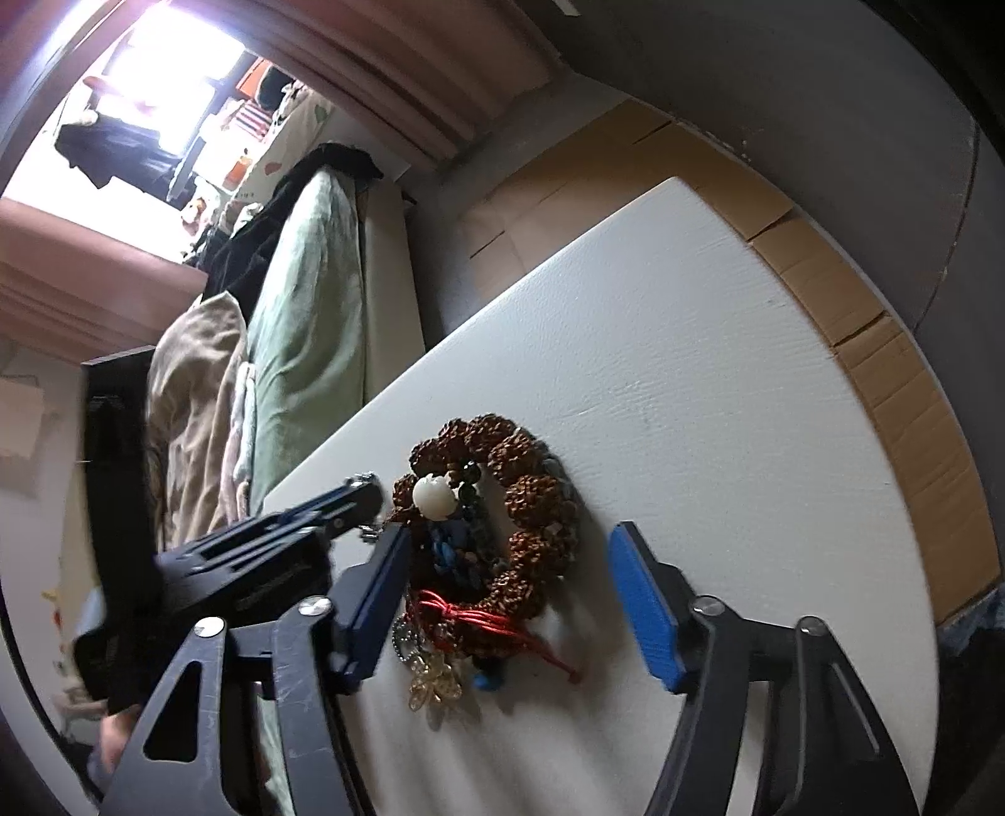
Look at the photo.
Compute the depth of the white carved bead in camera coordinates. 15.1 centimeters.
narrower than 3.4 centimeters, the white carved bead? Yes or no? Yes.
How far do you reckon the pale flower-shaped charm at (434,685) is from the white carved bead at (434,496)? 9.7 centimeters.
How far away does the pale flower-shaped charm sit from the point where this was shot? 15.6 centimeters.
